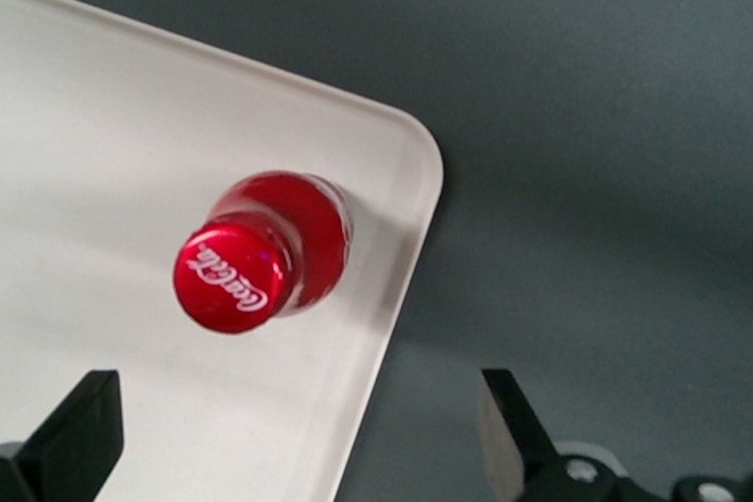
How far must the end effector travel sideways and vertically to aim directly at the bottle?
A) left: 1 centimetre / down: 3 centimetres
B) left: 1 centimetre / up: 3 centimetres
B)
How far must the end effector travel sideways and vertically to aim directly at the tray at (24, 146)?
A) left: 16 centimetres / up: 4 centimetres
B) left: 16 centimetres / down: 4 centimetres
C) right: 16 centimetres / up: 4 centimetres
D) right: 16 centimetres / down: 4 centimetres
A)
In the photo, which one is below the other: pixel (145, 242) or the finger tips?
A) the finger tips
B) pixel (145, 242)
A)
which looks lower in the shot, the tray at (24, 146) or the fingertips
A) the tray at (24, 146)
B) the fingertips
B)
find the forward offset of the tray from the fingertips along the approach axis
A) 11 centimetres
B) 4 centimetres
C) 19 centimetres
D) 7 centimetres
C)
